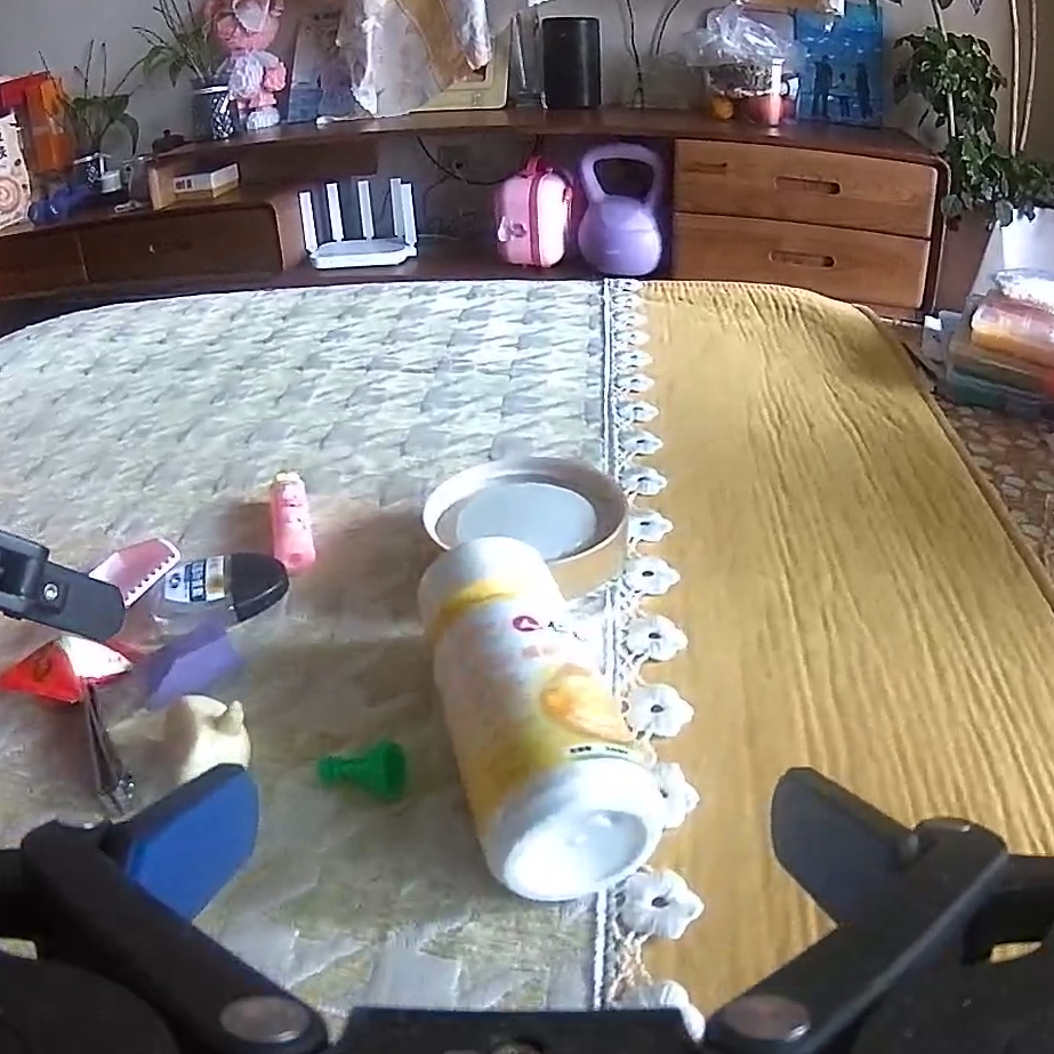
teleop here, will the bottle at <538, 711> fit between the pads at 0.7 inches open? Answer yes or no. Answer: no
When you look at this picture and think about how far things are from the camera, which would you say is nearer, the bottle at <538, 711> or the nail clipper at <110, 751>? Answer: the bottle
